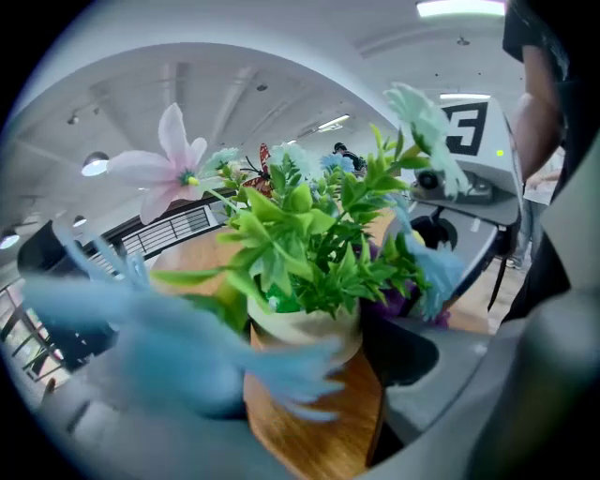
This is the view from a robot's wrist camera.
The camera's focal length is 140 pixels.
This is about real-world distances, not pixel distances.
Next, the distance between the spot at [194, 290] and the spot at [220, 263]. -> 10 cm.
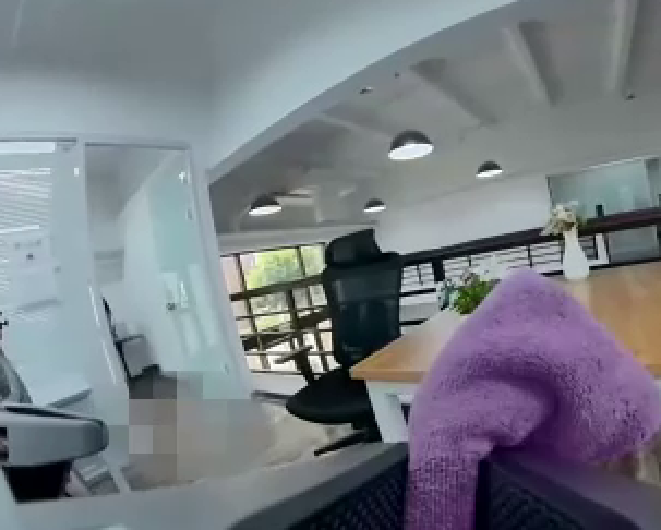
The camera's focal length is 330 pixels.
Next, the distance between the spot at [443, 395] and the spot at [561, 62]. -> 601 cm.
